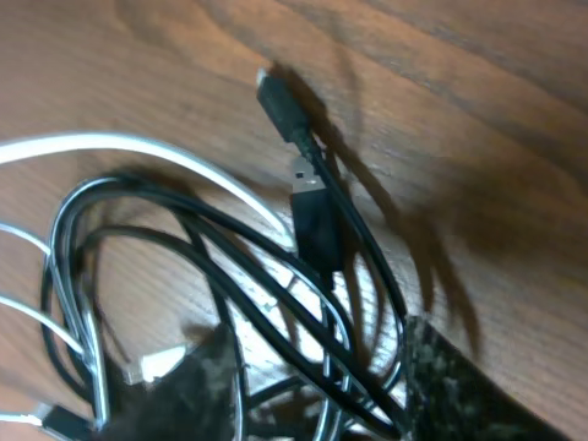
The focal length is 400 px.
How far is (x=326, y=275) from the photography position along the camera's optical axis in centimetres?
13.4

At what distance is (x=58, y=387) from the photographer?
20.9 centimetres

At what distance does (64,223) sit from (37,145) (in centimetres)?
4.2

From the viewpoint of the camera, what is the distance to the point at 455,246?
121 mm

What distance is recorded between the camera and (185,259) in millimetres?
160

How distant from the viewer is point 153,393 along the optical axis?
65mm

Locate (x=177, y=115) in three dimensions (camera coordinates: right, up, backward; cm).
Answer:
(-4.6, 4.1, -15.7)

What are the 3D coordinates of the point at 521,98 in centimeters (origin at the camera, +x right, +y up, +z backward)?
(6.4, 3.4, -10.9)

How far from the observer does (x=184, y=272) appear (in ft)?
0.543

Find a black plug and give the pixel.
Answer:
(315,219)

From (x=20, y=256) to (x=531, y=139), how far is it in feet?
0.766

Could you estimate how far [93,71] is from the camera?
172mm

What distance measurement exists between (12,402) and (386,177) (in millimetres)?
242

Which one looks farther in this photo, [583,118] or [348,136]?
[348,136]

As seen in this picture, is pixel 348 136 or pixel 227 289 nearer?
pixel 348 136

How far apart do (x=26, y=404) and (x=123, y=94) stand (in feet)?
0.590

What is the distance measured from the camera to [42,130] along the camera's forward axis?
0.190m

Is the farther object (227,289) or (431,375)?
(227,289)
